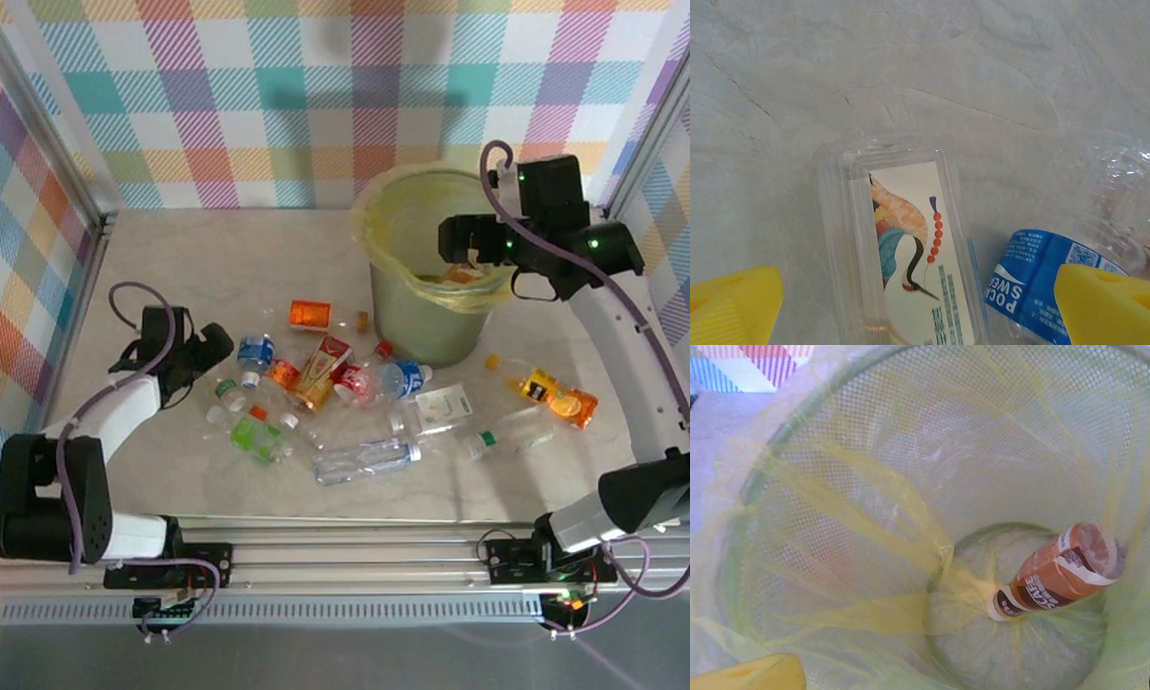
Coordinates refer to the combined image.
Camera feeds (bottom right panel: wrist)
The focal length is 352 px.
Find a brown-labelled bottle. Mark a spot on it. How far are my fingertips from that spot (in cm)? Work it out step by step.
Where the fingertips would meet: at (977, 669), depth ≈ 9.3 cm
Brown-labelled bottle: at (1061, 572), depth ≈ 29.7 cm
Ahead = object depth − fingertip depth = 29.7 − 9.3 = 20.4 cm
Right of the fingertips ≈ 7.4 cm
Down from the fingertips ≈ -0.5 cm
Straight-line distance = √(ahead² + right² + down²) = √(20.4² + 7.4² + (-0.5)²) = 21.7 cm
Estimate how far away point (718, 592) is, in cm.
16.8
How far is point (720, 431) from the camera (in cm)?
64.6
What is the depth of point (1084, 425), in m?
0.243
